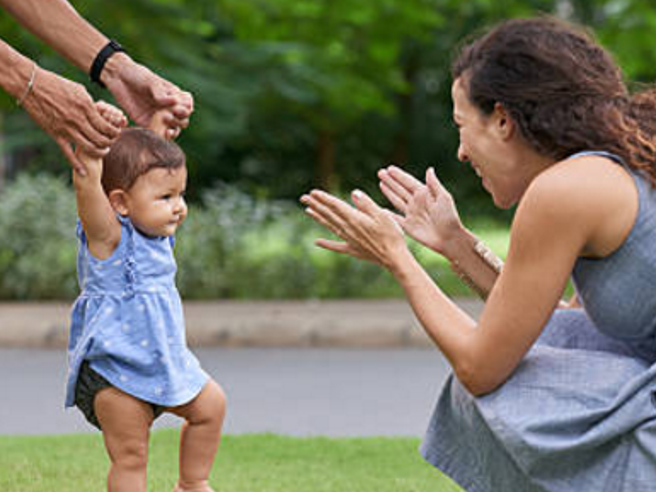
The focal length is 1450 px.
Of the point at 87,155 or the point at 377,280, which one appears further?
the point at 377,280

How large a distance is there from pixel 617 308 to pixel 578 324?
0.21 meters

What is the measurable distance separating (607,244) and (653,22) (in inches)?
518

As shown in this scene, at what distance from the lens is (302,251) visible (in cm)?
1334

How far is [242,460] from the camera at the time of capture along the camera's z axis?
5.73 metres

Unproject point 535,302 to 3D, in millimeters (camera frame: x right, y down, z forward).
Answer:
(445, 121, 3115)

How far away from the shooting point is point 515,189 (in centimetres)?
339

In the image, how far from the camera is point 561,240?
3.07m

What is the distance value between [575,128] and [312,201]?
0.63 m

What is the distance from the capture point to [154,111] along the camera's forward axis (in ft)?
12.7

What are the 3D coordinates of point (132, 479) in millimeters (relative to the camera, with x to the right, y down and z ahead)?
(-498, 594, 3664)

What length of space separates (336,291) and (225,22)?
435 centimetres

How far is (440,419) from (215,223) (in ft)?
32.9

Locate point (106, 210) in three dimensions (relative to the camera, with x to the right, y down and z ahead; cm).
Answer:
(-56, -9, 369)

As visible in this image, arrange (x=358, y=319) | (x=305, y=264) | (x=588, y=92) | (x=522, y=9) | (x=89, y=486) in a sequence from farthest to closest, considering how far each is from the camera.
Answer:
(x=522, y=9) → (x=305, y=264) → (x=358, y=319) → (x=89, y=486) → (x=588, y=92)

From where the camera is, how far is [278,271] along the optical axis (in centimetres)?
1318

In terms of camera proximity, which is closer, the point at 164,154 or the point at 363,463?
the point at 164,154

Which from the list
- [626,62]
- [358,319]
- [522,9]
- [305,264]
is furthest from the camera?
[522,9]

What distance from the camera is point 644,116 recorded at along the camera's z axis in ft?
10.8

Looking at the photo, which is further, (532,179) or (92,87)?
(92,87)

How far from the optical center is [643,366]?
321 centimetres

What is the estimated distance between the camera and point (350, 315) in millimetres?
11327

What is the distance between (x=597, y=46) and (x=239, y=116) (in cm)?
1295
